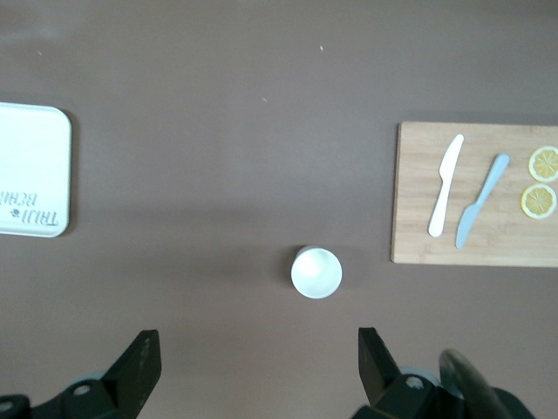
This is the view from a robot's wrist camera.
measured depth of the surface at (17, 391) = 0.613 metres
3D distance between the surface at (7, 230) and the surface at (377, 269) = 0.652 metres
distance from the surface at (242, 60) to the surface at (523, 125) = 0.491 metres
